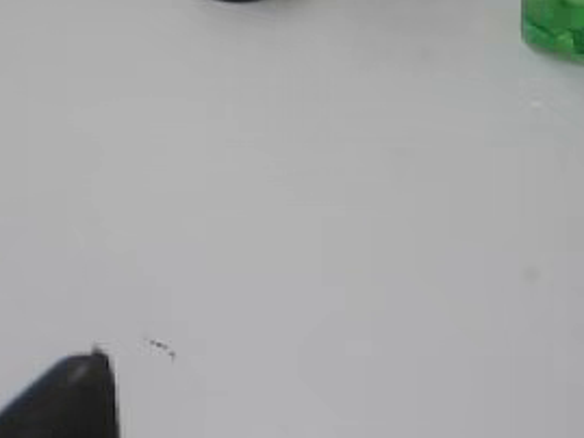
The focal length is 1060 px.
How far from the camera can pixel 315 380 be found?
15.72 inches

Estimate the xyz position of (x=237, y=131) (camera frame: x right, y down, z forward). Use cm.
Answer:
(-2.5, -4.0, 48.5)

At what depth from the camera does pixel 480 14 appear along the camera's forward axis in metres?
0.54

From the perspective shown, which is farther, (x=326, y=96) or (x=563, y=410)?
(x=326, y=96)

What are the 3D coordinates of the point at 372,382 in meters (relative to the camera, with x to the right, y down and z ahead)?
(0.030, 0.061, 0.398)

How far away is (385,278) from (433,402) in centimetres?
5.8

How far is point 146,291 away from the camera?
1.403ft

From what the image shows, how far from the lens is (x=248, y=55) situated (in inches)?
20.46

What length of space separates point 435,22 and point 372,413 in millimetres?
227

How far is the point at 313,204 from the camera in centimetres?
45.5

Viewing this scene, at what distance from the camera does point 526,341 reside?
40.7cm

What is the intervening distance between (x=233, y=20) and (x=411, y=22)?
0.297 ft

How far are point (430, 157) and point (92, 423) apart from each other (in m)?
0.38

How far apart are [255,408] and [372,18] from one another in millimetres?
230

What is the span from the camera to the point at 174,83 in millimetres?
506

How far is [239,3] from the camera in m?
0.55

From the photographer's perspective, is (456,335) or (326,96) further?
(326,96)

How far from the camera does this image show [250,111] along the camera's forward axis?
0.49 metres

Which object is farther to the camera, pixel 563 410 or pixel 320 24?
pixel 320 24

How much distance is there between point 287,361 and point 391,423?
4.6cm

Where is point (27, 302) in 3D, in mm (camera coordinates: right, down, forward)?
(-103, 32, 426)
